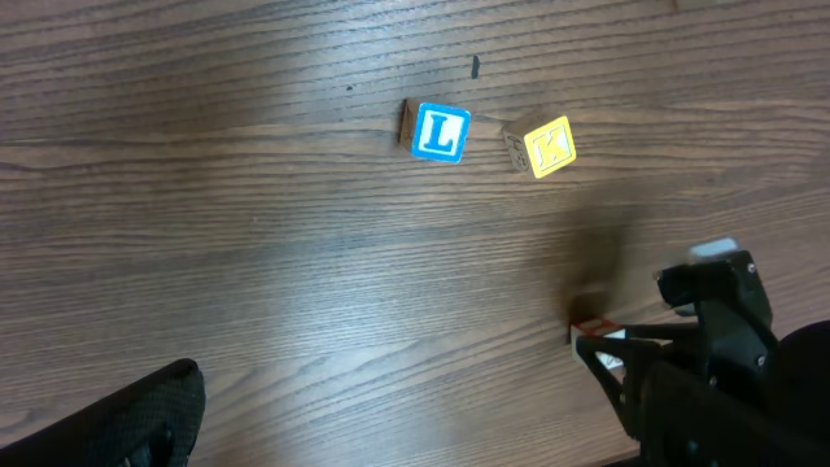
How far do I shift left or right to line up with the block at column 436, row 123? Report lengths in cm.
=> 1.1 centimeters right
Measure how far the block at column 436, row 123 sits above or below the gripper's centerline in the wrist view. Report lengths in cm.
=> 2.5 centimeters up
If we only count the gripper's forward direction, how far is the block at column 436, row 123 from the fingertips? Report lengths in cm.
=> About 16.5 centimeters
